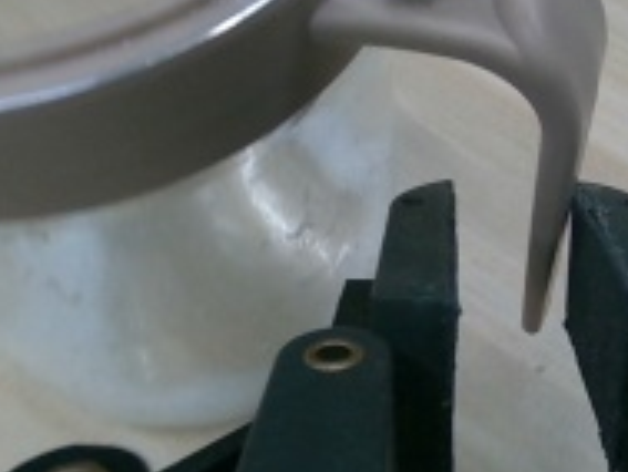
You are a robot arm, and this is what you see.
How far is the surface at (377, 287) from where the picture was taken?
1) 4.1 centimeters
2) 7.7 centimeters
2
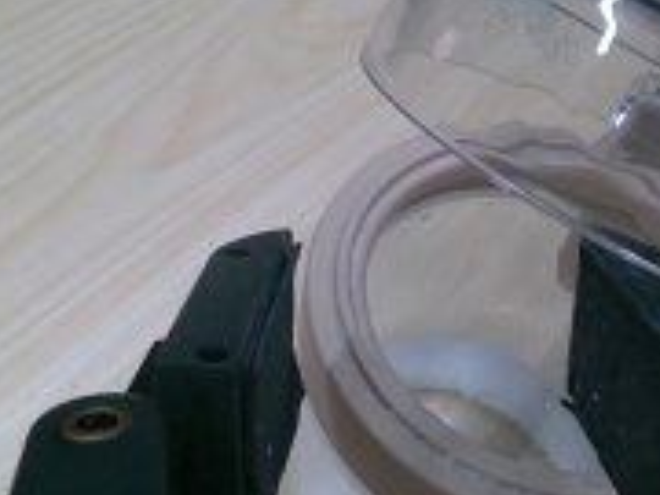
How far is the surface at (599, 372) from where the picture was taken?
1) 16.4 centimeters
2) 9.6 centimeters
2
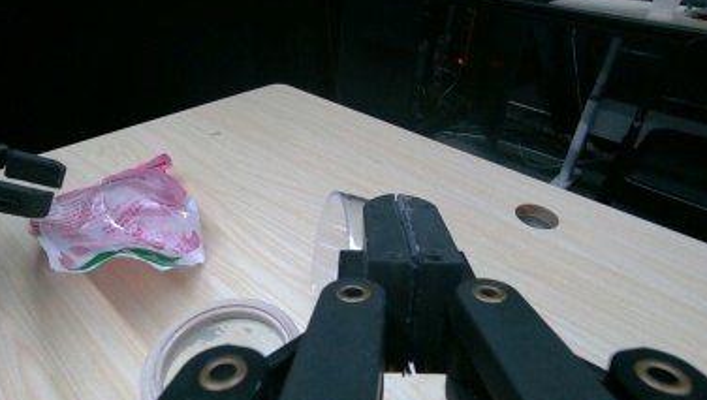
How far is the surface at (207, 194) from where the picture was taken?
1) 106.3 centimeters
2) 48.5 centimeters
2
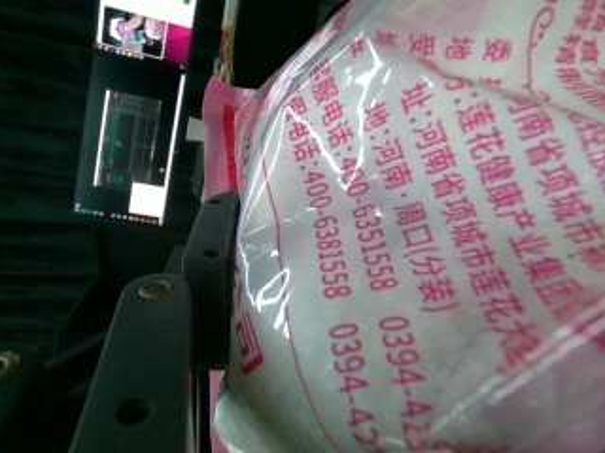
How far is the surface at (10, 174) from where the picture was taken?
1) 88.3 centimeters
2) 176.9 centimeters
2
